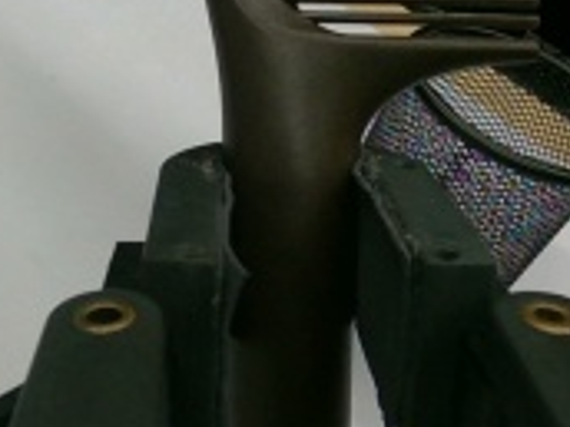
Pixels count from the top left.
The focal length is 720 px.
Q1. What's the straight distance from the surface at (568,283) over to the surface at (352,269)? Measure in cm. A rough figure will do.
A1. 30 centimeters

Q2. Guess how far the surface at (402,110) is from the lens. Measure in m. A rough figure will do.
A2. 0.26 meters

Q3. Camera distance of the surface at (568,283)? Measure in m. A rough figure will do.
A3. 0.36 meters

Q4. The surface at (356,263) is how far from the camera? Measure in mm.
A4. 85 millimeters

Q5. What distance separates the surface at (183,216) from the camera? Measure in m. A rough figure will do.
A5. 0.07 meters

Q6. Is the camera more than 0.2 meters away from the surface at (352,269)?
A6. no

